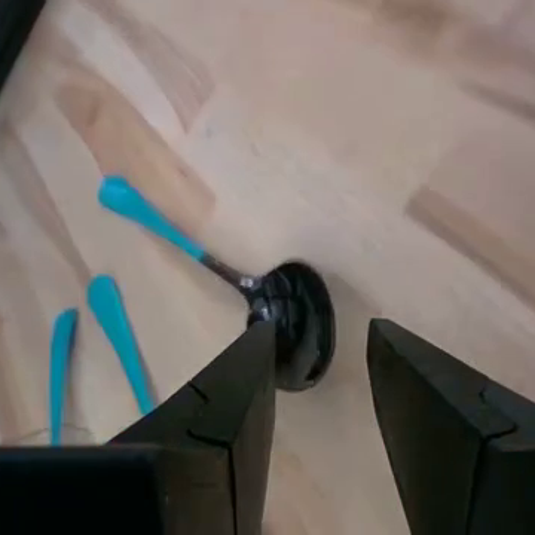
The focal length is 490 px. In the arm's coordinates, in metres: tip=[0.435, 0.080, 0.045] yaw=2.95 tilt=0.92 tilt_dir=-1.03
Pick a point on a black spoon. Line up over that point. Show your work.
Black spoon: pixel (284, 294)
Spot straight below the gripper: (433, 365)
Error right in the picture ≈ -0.039 m
Error up in the picture ≈ 0.025 m
Picture right, in the arm's axes = (cos(yaw), sin(yaw)) = (cos(2.95), sin(2.95)) = (-0.982, 0.190)
Picture up, in the arm's axes = (-sin(yaw), cos(yaw)) = (-0.190, -0.982)
Move = error right × picture right + error up × picture up = -0.039 × (-0.982, 0.190) + 0.025 × (-0.190, -0.982) = (0.034, -0.032) m
Goal = tip + move = (0.435, 0.080) + (0.034, -0.032) = (0.469, 0.048) m
Length of the move = √(0.034² + (-0.032)²) = 0.047 m
Lined up before the move (within 0.02 m)? 0.047 ≥ 0.02, so no
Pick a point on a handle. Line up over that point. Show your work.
Handle: pixel (119, 198)
Spot straight below the gripper: (433, 365)
Error right in the picture ≈ -0.171 m
Error up in the picture ≈ 0.101 m
Picture right, in the arm's axes = (cos(yaw), sin(yaw)) = (cos(2.95), sin(2.95)) = (-0.982, 0.190)
Picture up, in the arm's axes = (-sin(yaw), cos(yaw)) = (-0.190, -0.982)
Move = error right × picture right + error up × picture up = -0.171 × (-0.982, 0.190) + 0.101 × (-0.190, -0.982) = (0.149, -0.132) m
Goal = tip + move = (0.435, 0.080) + (0.149, -0.132) = (0.584, -0.052) m
Length of the move = √(0.149² + (-0.132)²) = 0.199 m
Lined up before the move (within 0.02 m)? 0.199 ≥ 0.02, so no
